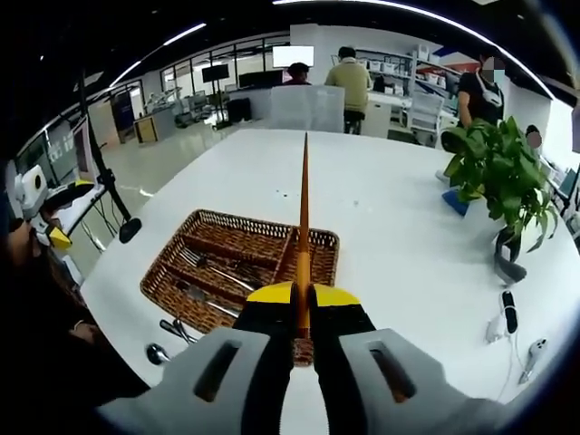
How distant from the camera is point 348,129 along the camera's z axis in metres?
2.21

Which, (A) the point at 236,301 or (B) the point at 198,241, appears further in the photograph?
(B) the point at 198,241

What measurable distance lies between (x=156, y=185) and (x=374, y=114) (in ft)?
10.76

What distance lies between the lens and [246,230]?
0.43 metres

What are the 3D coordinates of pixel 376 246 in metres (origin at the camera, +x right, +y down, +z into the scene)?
(0.177, 0.100, 0.407)

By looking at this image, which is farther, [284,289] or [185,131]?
[185,131]

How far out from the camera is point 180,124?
4197mm

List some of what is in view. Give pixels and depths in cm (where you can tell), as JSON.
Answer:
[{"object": "thin orange-brown utensil", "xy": [304, 217]}, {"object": "spoons", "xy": [169, 327], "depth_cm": 24.0}, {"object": "potted green plant", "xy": [494, 172]}, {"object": "basket", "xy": [168, 256], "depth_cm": 34.2}]

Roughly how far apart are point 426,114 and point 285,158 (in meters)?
2.32

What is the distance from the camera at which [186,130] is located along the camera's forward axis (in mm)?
4098

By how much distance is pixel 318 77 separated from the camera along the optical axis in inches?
161.51

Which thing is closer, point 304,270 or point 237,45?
point 304,270

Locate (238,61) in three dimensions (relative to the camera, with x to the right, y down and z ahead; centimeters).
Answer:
(-168.6, -395.0, 408.4)

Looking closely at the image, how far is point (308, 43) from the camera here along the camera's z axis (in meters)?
3.58

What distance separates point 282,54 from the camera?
91.15 inches

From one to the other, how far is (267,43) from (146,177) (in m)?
4.48

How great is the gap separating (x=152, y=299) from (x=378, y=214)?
55.4 cm

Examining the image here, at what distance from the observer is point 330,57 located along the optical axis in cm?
371.3
